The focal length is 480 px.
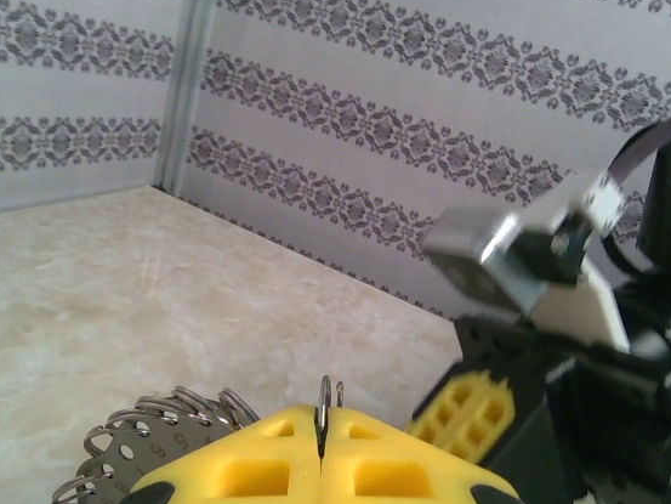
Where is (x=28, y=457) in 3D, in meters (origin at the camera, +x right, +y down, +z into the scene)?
(-0.194, 0.130, 0.290)

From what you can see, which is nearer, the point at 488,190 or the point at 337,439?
the point at 337,439

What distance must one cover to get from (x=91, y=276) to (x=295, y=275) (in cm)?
26.0

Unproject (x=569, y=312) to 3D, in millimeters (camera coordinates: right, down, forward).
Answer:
(94, 24, 194)

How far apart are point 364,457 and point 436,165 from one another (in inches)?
26.77

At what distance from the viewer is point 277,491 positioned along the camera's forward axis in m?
0.072

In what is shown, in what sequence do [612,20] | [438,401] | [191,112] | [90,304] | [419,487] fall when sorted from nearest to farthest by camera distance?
[419,487] < [438,401] < [90,304] < [612,20] < [191,112]

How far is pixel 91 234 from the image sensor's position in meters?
0.581

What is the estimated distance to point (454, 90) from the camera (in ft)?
2.243

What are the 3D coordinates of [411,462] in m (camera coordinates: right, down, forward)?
(0.011, 0.032, 0.071)

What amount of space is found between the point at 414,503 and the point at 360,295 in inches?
23.68

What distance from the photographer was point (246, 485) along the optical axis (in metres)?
0.072

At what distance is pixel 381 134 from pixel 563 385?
1.950 feet

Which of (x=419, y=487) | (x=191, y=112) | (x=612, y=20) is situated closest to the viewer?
(x=419, y=487)

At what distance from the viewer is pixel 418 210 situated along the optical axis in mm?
743

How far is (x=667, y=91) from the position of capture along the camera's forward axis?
600 mm

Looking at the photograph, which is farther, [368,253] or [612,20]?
[368,253]

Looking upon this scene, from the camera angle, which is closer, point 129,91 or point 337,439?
point 337,439

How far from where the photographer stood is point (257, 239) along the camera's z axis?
0.732m

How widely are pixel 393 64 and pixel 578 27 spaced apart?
240mm

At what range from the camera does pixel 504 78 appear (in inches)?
25.91

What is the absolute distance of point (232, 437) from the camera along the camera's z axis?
0.253ft

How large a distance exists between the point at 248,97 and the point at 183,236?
0.921 ft
